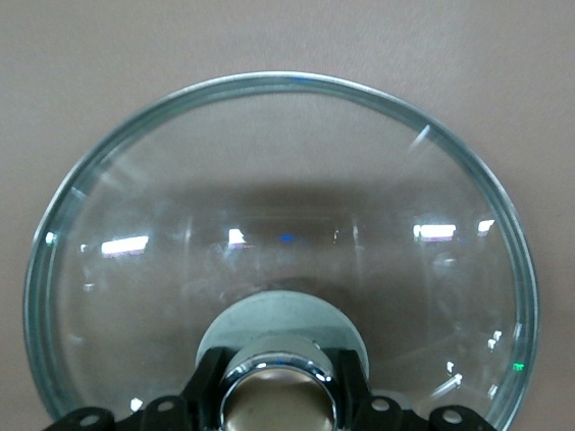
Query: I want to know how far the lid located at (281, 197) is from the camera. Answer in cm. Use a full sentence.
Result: In camera coordinates, the lid located at (281, 197) has a depth of 18.2 cm.
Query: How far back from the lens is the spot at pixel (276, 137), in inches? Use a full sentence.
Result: The spot at pixel (276, 137) is at a depth of 7.0 in.
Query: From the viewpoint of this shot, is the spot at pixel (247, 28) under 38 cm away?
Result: Yes
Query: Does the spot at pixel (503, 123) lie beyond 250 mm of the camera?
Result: No
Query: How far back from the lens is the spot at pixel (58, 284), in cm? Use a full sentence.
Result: The distance between the lens and the spot at pixel (58, 284) is 18.9 cm.
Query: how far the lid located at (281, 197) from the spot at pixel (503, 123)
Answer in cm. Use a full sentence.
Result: The segment joining the lid located at (281, 197) and the spot at pixel (503, 123) has a length of 10.5 cm.
